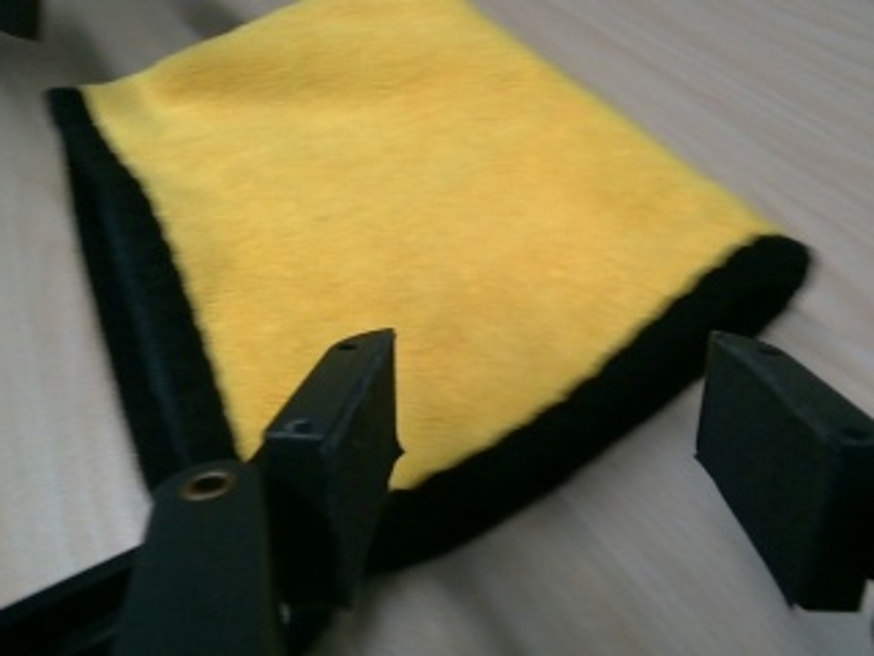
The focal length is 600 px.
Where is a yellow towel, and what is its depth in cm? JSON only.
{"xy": [353, 173], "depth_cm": 19.2}
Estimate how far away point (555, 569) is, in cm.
12.5
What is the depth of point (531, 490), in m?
0.135
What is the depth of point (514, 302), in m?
0.162
